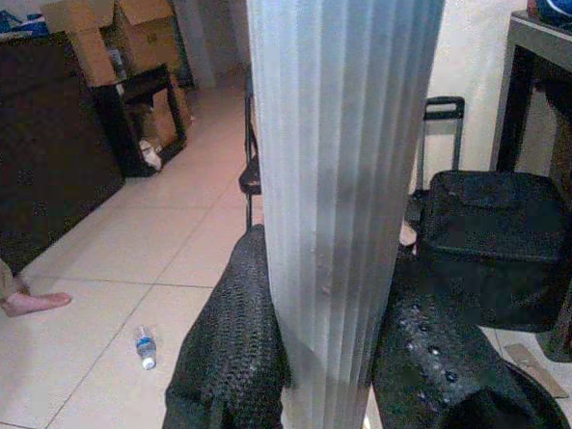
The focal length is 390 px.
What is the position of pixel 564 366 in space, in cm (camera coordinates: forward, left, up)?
(89.4, -64.0, -35.0)

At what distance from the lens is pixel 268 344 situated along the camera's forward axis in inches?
2.55

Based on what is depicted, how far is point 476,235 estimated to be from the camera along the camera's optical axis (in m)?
0.956

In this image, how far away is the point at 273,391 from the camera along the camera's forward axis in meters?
0.064

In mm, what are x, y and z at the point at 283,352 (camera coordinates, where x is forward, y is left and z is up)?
(70, 1, -25)

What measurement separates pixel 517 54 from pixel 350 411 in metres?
1.332

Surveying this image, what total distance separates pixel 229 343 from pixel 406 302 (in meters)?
0.032

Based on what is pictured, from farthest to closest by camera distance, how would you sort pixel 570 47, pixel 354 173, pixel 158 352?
pixel 158 352 → pixel 570 47 → pixel 354 173

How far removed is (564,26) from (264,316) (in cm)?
109.4

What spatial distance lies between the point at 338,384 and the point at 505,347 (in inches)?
41.89

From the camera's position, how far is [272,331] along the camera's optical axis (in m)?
0.067

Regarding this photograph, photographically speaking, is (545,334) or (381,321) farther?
(545,334)

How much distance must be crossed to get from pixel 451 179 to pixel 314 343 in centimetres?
124.8

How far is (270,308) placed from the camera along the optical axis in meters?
0.070

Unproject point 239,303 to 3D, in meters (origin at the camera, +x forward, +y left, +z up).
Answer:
(0.070, 0.008, -0.016)

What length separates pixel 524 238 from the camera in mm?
924

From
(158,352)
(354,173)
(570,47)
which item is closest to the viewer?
(354,173)

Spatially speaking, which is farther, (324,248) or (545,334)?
(545,334)

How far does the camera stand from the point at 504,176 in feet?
3.785

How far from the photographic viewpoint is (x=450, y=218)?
1033 mm

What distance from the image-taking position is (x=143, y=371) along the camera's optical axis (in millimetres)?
1036

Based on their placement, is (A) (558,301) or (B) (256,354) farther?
(A) (558,301)

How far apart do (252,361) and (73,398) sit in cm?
117.1
